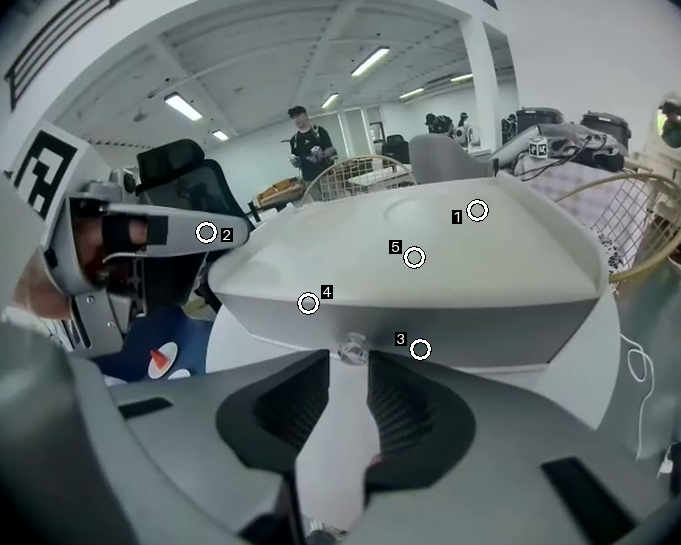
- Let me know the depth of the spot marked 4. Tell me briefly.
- Estimated at 10.3 centimeters.
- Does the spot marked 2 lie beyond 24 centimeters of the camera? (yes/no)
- no
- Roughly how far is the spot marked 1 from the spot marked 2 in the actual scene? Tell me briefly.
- 18.9 centimeters
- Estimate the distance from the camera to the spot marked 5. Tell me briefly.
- Roughly 9.5 centimeters.
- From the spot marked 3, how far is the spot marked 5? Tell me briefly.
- Looks like 5.4 centimeters.
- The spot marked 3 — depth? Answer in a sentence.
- I'd estimate 9.8 centimeters.
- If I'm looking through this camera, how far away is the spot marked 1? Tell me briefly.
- About 10.3 centimeters.
